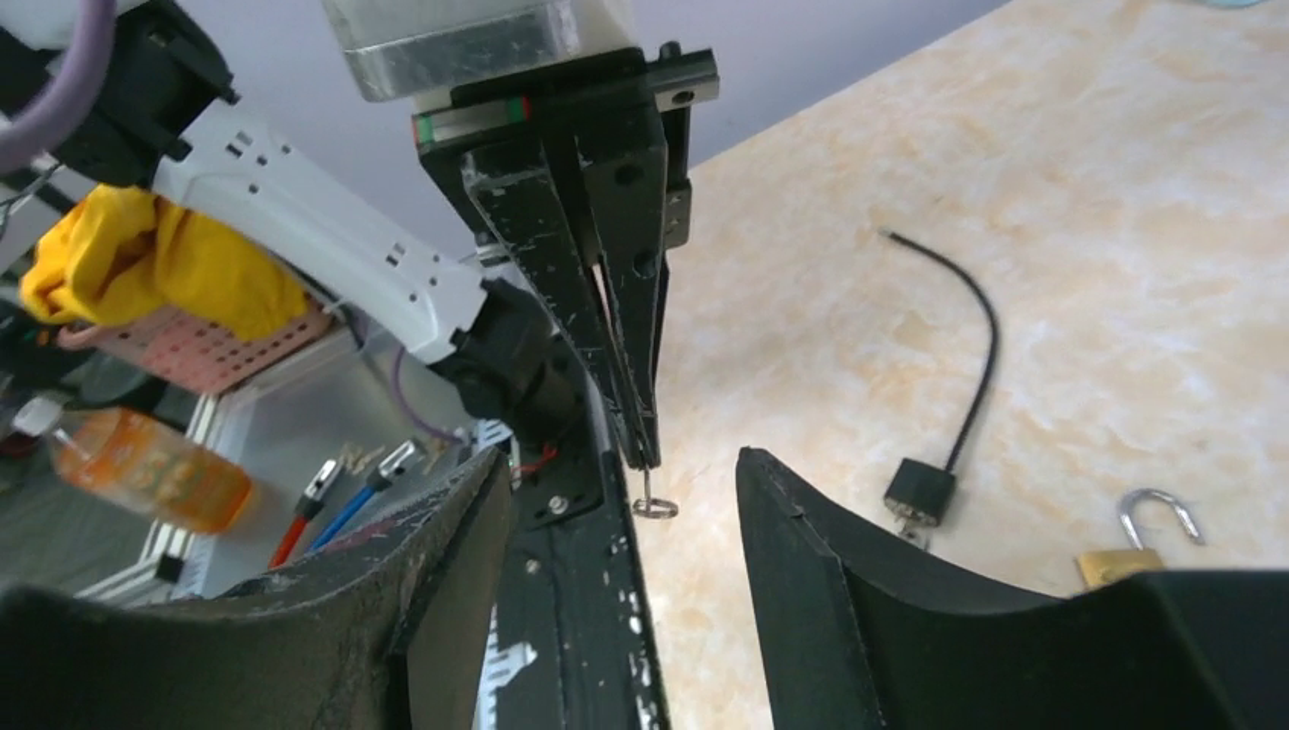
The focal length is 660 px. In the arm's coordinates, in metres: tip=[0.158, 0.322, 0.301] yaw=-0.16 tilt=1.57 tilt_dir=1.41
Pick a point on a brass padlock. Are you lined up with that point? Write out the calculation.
Brass padlock: pixel (1102, 563)
Where the gripper would land if lowered straight down: (857, 727)
Error right in the image ≈ 0.140 m
Error up in the image ≈ 0.059 m
Image right, in the arm's axes = (cos(yaw), sin(yaw)) = (cos(-0.16), sin(-0.16)) = (0.987, -0.159)
Image up, in the arm's axes = (-sin(yaw), cos(yaw)) = (0.159, 0.987)
Move = error right × image right + error up × image up = 0.140 × (0.987, -0.159) + 0.059 × (0.159, 0.987) = (0.148, 0.036) m
Target = tip + move = (0.158, 0.322) + (0.148, 0.036) = (0.306, 0.358) m
Distance to move = √(0.148² + 0.036²) = 0.152 m
Lined up (within 0.02 m)? 0.152 ≥ 0.02, so no
